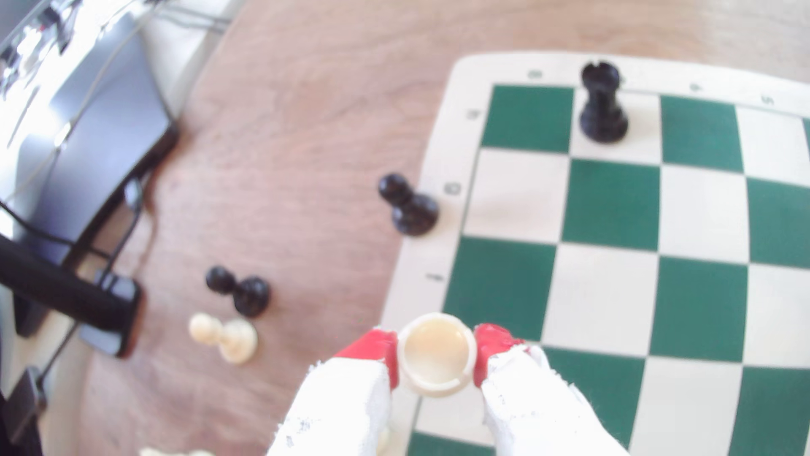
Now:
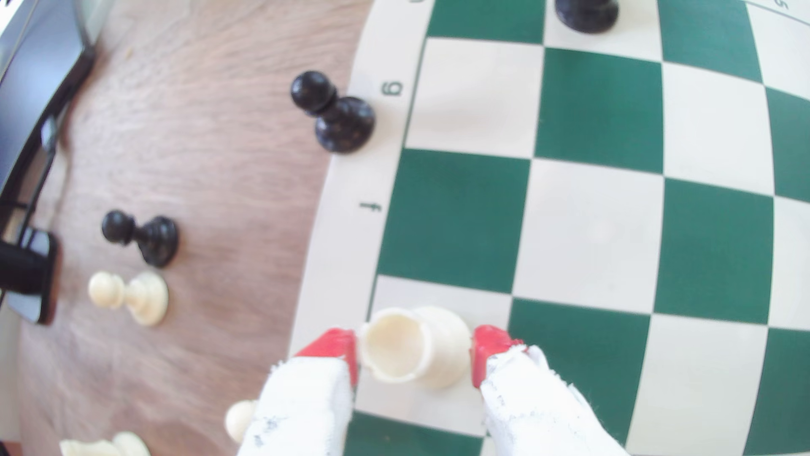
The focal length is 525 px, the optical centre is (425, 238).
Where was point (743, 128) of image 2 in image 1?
[725, 211]
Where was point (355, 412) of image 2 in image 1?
[413, 432]
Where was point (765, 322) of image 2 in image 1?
[740, 361]
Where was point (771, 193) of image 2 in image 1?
[746, 262]
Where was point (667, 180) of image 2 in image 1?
[661, 257]
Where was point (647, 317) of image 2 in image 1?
[643, 358]
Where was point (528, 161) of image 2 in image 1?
[555, 245]
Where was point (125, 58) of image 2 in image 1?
[212, 139]
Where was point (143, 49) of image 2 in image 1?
[232, 132]
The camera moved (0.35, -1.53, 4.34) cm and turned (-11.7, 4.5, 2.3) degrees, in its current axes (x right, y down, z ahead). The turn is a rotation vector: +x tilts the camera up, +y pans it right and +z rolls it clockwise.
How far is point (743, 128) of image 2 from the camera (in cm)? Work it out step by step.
Match in image 1: (725, 211)
Lens distortion: too large to triangulate
Estimated depth ≈ 12.2 cm
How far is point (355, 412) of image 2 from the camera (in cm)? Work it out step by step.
Match in image 1: (413, 432)
Lens distortion: too large to triangulate
Estimated depth ≈ 13.4 cm
